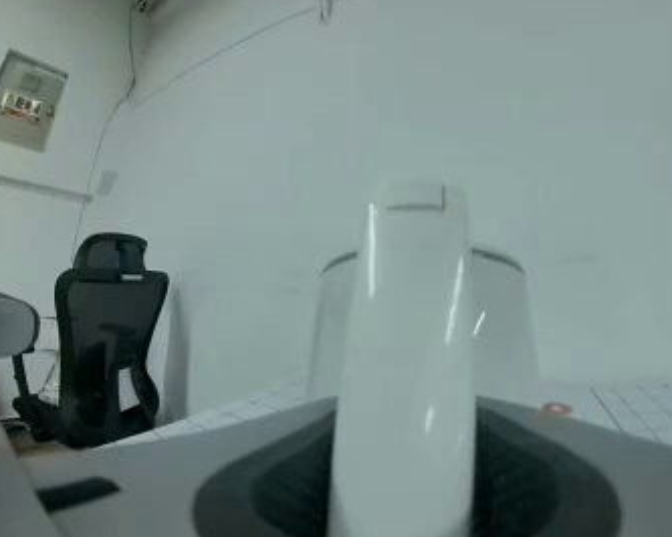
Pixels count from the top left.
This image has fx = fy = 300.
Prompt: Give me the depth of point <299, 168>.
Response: About 97.1 cm

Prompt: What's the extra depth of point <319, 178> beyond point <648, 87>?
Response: About 50.9 cm

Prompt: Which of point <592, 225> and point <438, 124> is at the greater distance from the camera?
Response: Point <438, 124>

